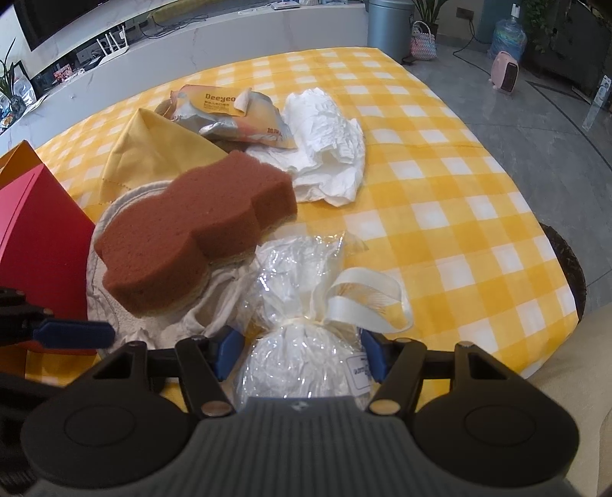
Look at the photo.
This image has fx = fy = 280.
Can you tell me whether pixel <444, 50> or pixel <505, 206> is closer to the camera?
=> Pixel <505, 206> is in front.
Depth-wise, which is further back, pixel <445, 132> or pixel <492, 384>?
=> Pixel <445, 132> is deeper.
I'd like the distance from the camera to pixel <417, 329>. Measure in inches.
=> Maybe 7.0 in.
